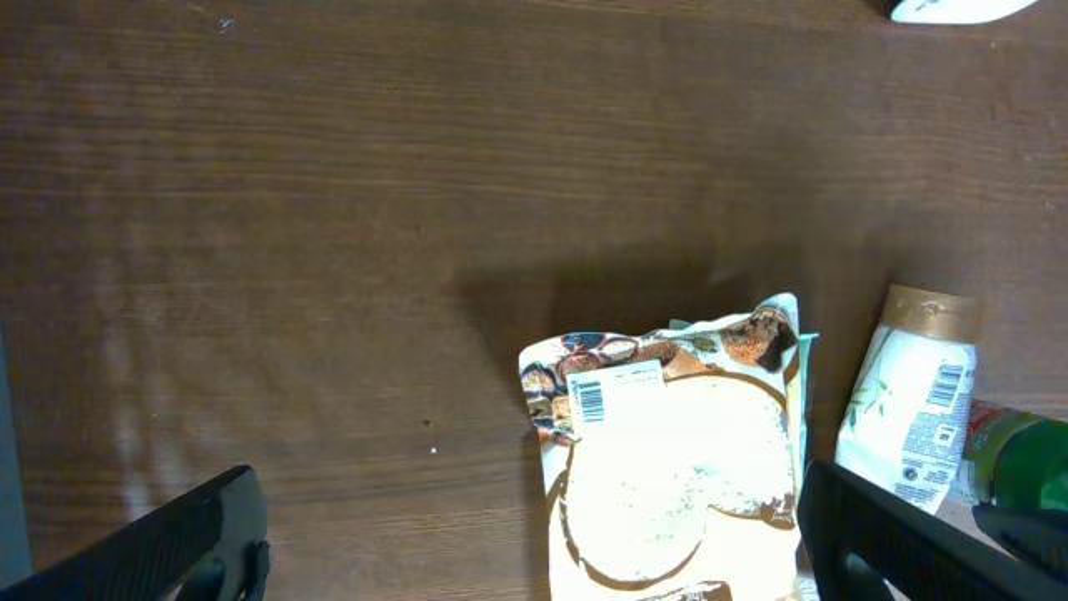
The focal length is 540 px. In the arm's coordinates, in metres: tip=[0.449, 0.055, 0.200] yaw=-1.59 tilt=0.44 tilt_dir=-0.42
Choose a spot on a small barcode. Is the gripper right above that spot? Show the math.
Small barcode: pixel (943, 389)
Going straight down, the gripper lands at: (462, 343)
Gap right in the image ≈ 0.275 m
Gap up in the image ≈ -0.025 m
Image right, in the arm's axes = (cos(yaw), sin(yaw)) = (cos(-1.59), sin(-1.59)) = (-0.019, -1.000)
Image up, in the arm's axes = (-sin(yaw), cos(yaw)) = (1.000, -0.019)
Move = gap right × image right + gap up × image up = 0.275 × (-0.019, -1.000) + (-0.025) × (1.000, -0.019) = (-0.030, -0.275) m
Target = tip + move = (0.449, 0.055) + (-0.030, -0.275) = (0.419, -0.220) m
Distance to move = √((-0.030)² + (-0.275)²) = 0.277 m
Lined up (within 0.02 m)? 0.277 ≥ 0.02, so no
